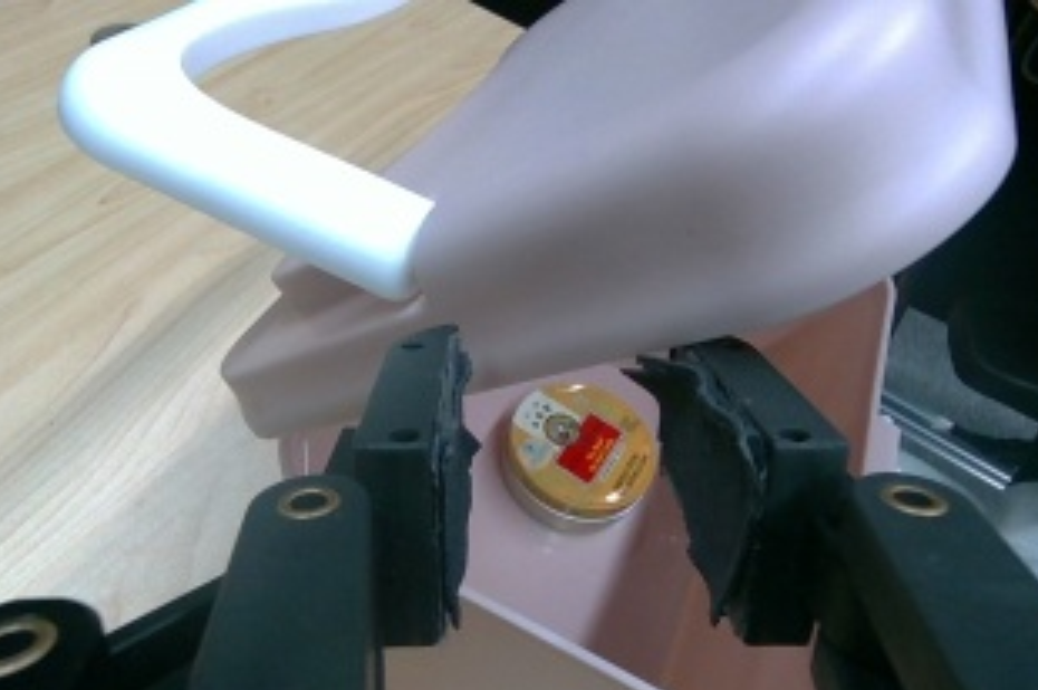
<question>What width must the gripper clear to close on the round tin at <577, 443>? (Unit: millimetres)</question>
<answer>69 mm</answer>
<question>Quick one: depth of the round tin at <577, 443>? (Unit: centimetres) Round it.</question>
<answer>33 cm</answer>
